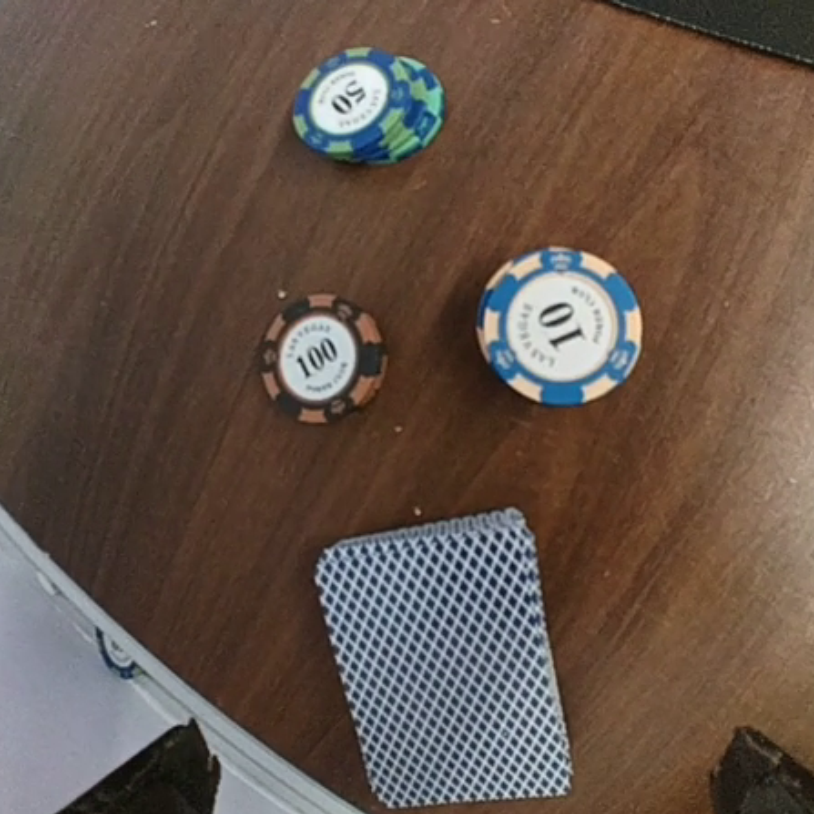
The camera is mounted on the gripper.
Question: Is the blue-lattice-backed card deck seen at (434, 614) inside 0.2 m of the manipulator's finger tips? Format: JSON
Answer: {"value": true}

